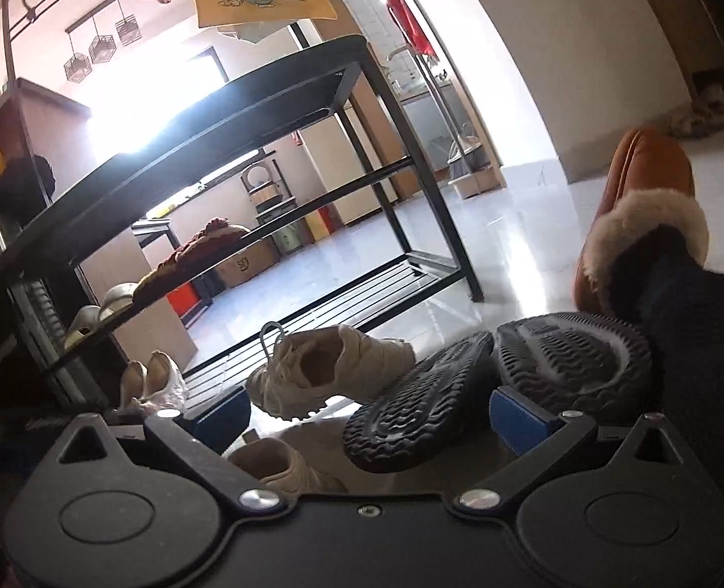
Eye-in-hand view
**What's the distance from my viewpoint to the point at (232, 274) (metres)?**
2.88 m

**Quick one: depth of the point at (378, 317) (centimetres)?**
59 cm

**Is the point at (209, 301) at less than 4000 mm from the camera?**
Yes

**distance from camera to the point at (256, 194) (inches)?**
119 in

